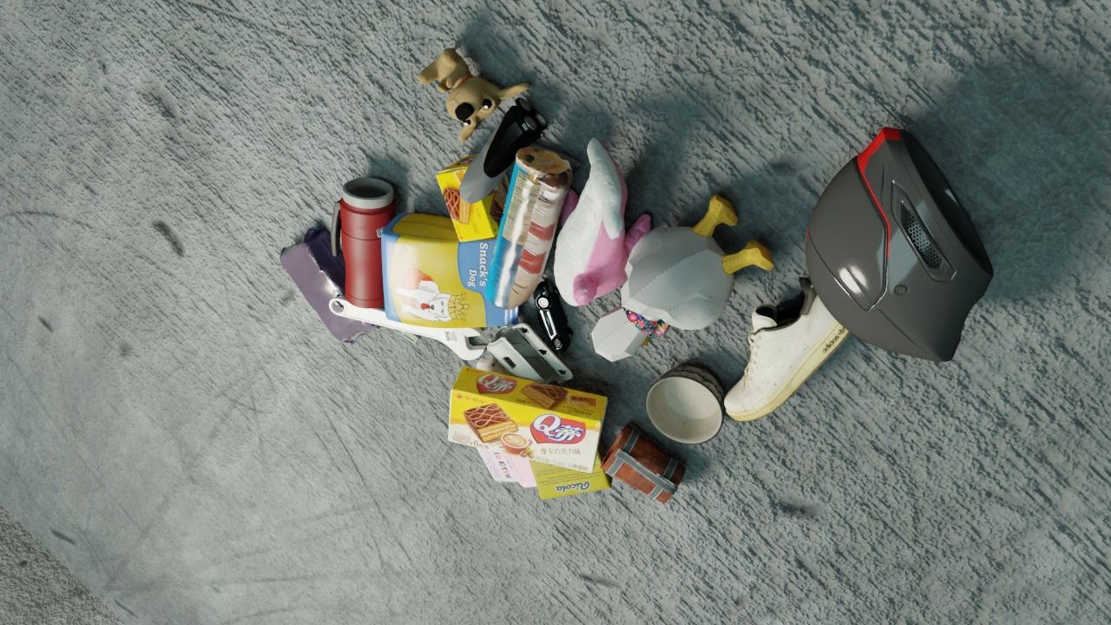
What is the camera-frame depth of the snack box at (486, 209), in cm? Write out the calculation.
Edge pixels: (472, 154), (472, 241)
True size across the view ~ 12.4 cm
Size in the image = 241 - 154 = 87 px
Focal length ~ 800 px
Distance from the camera = focal length * true size / size in the image = 800 * 12.4 / 87 = 114.0 cm
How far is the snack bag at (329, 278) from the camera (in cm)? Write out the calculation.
Edge pixels: (308, 230), (370, 331)
True size across the view ~ 20.4 cm
Size in the image = sqrt((370 - 308)**2 + (331 - 230)**2) = 119 px
Distance from the camera = focal length * true size / size in the image = 800 * 20.4 / 119 = 137.1 cm
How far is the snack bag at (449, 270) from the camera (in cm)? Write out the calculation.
Edge pixels: (384, 309), (518, 310)
True size across the view ~ 20.5 cm
Size in the image = sqrt((518 - 384)**2 + (310 - 309)**2) = 134 px
Distance from the camera = focal length * true size / size in the image = 800 * 20.5 / 134 = 122.4 cm
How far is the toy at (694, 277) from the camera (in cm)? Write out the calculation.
Edge pixels: (606, 360), (756, 240)
True size across the view ~ 24.8 cm
Size in the image = sqrt((756 - 606)**2 + (360 - 240)**2) = 192 px
Distance from the camera = focal length * true size / size in the image = 800 * 24.8 / 192 = 103.3 cm
